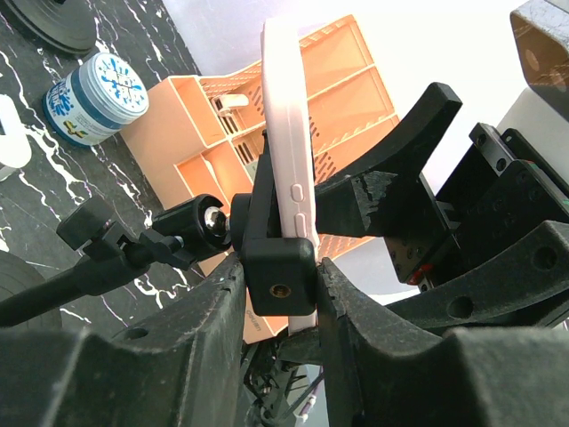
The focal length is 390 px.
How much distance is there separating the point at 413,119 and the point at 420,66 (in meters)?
0.49

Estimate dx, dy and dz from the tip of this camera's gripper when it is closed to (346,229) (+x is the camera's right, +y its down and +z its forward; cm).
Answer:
(3.9, -1.0, 8.6)

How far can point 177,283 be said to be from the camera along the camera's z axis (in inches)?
16.82

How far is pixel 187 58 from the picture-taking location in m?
0.67

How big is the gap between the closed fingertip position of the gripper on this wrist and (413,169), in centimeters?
10.6

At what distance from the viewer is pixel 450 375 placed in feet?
0.10

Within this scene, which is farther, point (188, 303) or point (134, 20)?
point (134, 20)

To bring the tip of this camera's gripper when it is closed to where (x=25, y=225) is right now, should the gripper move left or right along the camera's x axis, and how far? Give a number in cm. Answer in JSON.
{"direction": "left", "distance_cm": 20.1}

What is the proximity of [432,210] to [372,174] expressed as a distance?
3.7 centimetres

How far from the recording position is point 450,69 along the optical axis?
62.1 cm

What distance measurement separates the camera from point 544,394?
1.18 inches

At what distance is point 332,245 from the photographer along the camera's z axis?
65.5 cm

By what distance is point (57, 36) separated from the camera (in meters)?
0.38

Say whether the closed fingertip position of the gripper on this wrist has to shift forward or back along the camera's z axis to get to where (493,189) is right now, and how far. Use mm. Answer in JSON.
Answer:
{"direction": "forward", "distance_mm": 19}

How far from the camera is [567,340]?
34 mm

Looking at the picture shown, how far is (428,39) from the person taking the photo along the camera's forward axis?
614 mm

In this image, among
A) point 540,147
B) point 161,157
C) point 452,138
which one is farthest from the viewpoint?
point 452,138

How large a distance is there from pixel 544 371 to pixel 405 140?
0.601 feet

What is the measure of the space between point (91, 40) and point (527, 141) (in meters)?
0.44

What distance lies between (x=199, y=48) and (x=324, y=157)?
0.986 ft

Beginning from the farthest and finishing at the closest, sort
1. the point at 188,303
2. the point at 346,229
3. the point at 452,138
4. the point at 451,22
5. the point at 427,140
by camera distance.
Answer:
the point at 452,138, the point at 451,22, the point at 346,229, the point at 427,140, the point at 188,303

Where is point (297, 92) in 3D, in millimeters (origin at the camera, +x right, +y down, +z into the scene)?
(4, -33, 106)

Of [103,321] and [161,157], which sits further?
[161,157]

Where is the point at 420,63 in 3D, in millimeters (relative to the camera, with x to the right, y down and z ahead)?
(224, -246, 628)

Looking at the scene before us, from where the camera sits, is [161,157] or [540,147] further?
[161,157]

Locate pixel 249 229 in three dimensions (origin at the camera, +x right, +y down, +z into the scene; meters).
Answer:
(-0.012, 0.005, 0.134)
